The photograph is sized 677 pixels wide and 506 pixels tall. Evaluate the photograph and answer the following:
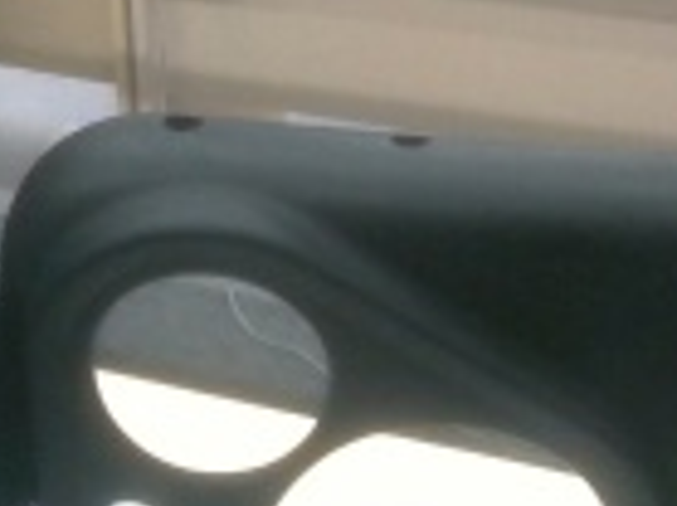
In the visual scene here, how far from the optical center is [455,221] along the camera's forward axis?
0.079m

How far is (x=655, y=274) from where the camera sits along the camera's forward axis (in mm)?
79

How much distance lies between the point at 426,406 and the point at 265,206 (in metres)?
0.020

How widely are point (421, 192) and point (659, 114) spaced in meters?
1.556

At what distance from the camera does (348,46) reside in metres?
1.653

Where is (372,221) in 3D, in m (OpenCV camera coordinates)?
(0.003, -0.002, 0.079)

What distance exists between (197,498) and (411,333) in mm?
23

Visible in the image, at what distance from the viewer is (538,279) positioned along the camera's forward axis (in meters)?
0.079

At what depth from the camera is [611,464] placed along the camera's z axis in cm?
8.4

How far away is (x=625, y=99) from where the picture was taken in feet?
5.094

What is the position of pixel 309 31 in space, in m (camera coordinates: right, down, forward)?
(-0.045, -0.351, 1.661)

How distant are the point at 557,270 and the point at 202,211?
0.088 ft

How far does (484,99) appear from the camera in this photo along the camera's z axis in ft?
5.331

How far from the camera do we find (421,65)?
64.24 inches

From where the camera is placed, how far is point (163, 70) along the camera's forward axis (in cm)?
178.3

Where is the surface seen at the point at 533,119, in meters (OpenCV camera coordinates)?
(0.301, -0.208, 1.615)
